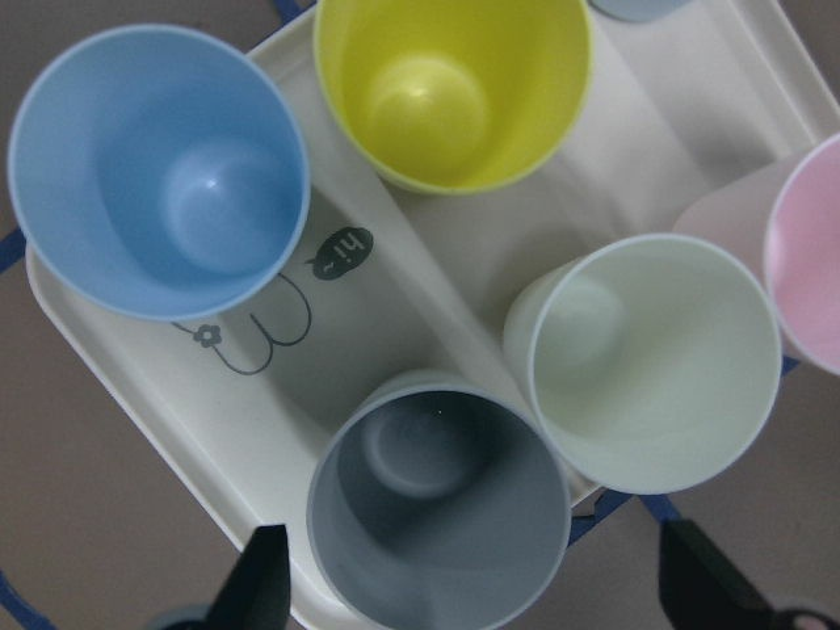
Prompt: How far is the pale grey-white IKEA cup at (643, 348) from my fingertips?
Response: Something like 130 mm.

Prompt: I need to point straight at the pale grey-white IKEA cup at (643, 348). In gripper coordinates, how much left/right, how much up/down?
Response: The gripper should go 79 mm right and 34 mm up.

